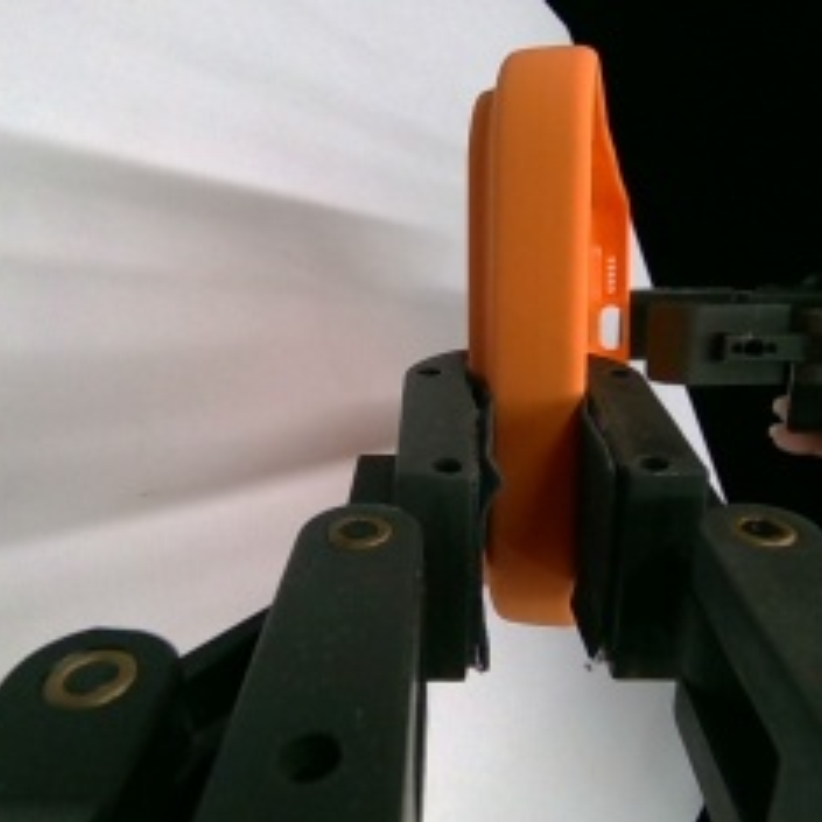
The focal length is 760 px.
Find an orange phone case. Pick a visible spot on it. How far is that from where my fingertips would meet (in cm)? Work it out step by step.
Where the fingertips would meet: pixel (536, 463), depth: about 11.2 cm
Orange phone case: pixel (547, 201), depth: about 9.9 cm
Forward = object depth - fingertip depth = 9.9 - 11.2 = -1.3 cm
Right of the fingertips: about 0.0 cm
Down from the fingertips: about -3.5 cm
Straight-line distance = sqrt(forward^2 + right^2 + down^2) = sqrt((-1.3)^2 + 0.0^2 + (-3.5)^2) = 3.7 cm
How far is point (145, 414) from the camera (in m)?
0.16
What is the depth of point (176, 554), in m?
0.16
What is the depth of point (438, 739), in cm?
21.6
